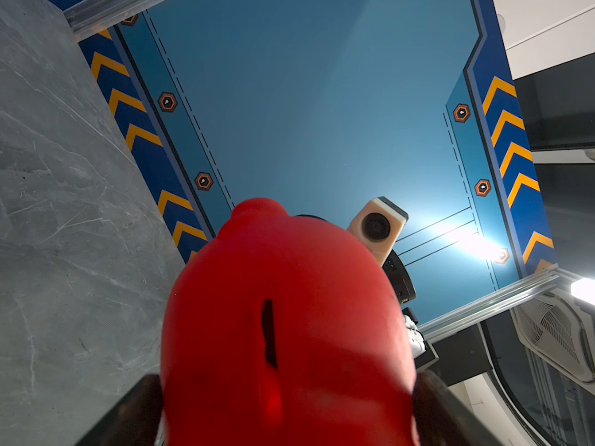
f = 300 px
1. Is pixel <50, 321> nearer to the point the photo was taken from than pixel <347, 398>? Reply YES or NO.
NO
2. Work out whether pixel <417, 193> or pixel <12, 391> is the more distant one.
pixel <417, 193>
3. Of pixel <313, 156> and pixel <381, 377>, which one is farther from the camera?
pixel <313, 156>
4. Not the pixel distance, the real one: how far is pixel <50, 321> from pixel <313, 156>? In cm, please.
61.2
